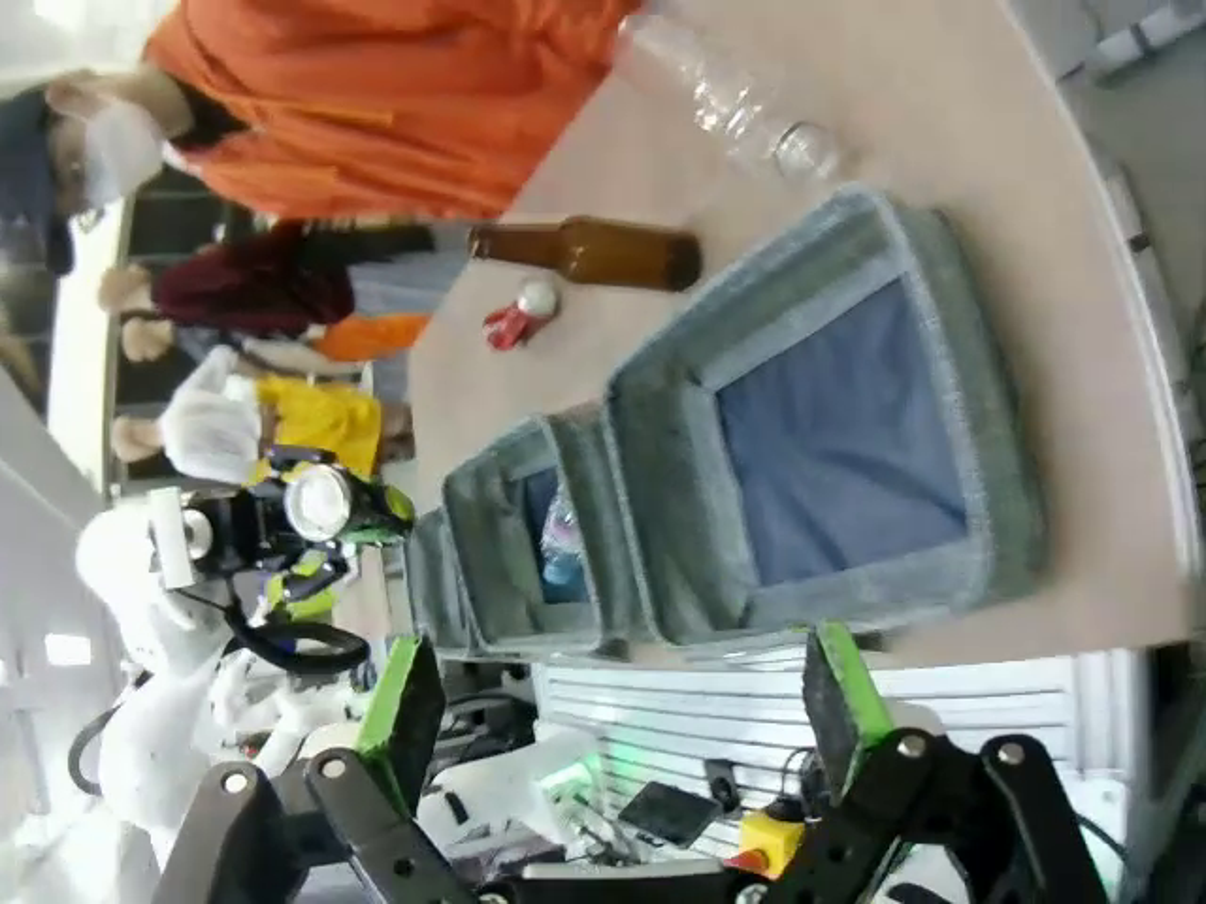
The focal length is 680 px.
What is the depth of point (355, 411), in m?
2.439
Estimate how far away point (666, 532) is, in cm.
53.2
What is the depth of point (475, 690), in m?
2.614
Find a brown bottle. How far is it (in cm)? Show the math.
Position in the image: (588, 249)
Endpoints: (583, 283), (588, 217)
Size in pixels = √((588 − 583)² + (283 − 217)²) = 66 px
Actual size ≈ 5.1 cm
Depth = focal length × actual size / size in pixels = 680 × 5.1 / 66 = 52.5 cm
